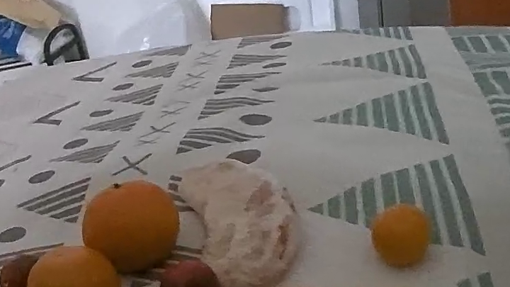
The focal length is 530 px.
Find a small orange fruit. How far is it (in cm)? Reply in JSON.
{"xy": [132, 221], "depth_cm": 21.3}
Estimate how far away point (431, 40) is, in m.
0.407
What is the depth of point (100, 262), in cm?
19.2
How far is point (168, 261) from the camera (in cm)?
22.7
